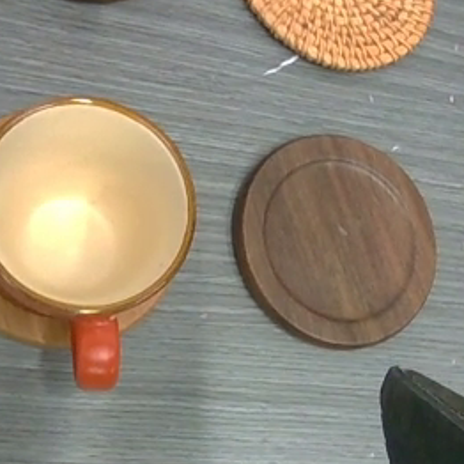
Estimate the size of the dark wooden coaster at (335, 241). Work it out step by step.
True size: about 8.8 cm
Opposite edges: (334, 135), (334, 346)
Apparent size = 346 - 135 = 211 px
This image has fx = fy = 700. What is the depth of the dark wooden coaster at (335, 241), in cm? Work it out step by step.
Distance from the camera = focal length * true size / apparent size = 700 * 8.8 / 211 = 29.2 cm
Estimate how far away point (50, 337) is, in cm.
24.2
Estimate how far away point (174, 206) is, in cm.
20.6
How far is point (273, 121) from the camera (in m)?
0.291
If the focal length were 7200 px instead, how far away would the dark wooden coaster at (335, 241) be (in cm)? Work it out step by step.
Distance from the camera = focal length * true size / apparent size = 7200 * 8.8 / 211 = 300.3 cm
